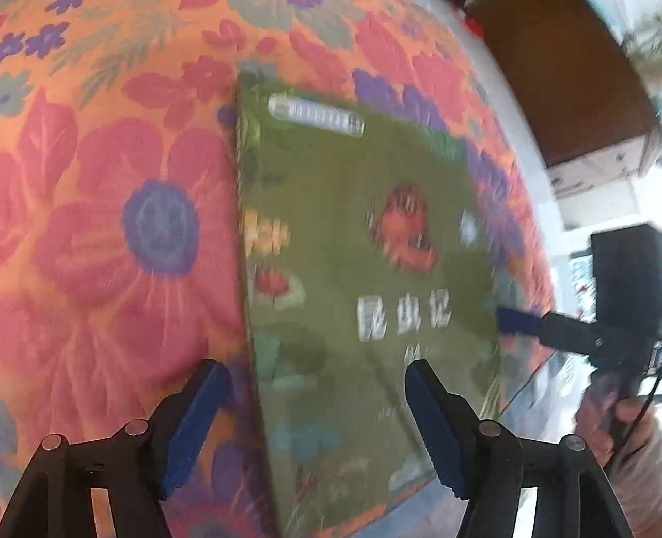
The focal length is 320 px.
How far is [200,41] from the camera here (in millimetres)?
140

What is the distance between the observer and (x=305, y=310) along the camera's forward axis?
14.1 cm

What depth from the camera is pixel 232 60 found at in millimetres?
149

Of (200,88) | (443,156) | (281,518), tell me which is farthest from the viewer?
(443,156)

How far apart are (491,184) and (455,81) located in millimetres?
130

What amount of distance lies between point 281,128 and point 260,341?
0.347 ft

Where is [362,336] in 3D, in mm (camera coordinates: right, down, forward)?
(16, 33, 154)

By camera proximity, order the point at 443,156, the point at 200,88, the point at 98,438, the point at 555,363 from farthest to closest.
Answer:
the point at 555,363, the point at 443,156, the point at 200,88, the point at 98,438

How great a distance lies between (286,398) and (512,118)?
0.474 meters

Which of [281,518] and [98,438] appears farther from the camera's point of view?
[281,518]

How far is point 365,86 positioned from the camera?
0.203m

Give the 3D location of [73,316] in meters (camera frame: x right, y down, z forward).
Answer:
(-0.099, 0.017, 0.091)

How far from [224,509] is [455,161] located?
275 mm

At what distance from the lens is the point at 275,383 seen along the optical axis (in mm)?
127

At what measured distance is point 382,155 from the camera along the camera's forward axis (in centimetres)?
18.6

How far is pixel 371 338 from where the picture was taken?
0.156 metres

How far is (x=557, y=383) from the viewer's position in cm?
29.3

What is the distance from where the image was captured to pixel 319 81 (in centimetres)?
18.1

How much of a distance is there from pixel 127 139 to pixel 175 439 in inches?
4.93

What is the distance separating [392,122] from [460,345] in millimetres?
156

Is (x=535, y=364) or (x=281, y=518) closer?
(x=281, y=518)

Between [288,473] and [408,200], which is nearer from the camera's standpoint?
[288,473]

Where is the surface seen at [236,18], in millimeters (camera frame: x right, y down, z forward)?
(-60, -170, 157)
